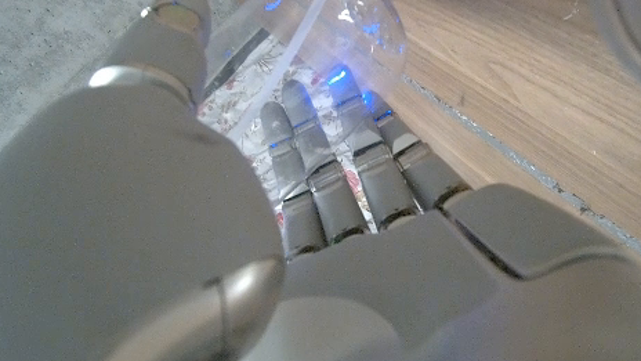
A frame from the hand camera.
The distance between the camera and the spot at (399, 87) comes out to 15.6 in.
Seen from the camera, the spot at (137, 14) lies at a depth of 30.9 in.
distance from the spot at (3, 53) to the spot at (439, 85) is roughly 35.0 in
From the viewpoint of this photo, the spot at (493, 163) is 13.3 in away.
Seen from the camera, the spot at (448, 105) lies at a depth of 12.8 in.
